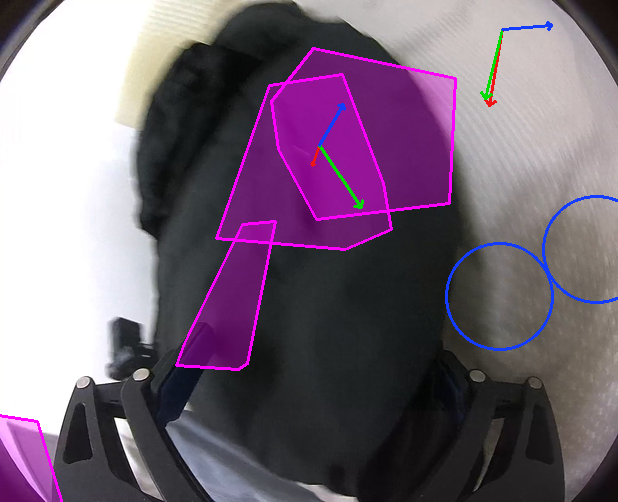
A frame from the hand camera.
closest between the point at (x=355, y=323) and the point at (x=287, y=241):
The point at (x=355, y=323)
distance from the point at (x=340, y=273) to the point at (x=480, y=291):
6.2 centimetres
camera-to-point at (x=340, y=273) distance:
9.5 centimetres
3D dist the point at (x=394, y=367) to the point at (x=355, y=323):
2.3 centimetres
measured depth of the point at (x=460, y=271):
8.6 centimetres
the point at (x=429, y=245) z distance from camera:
8.1 centimetres
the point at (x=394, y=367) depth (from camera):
7.5 centimetres
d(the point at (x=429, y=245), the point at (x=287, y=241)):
6.8 centimetres
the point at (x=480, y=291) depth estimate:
7.8 centimetres
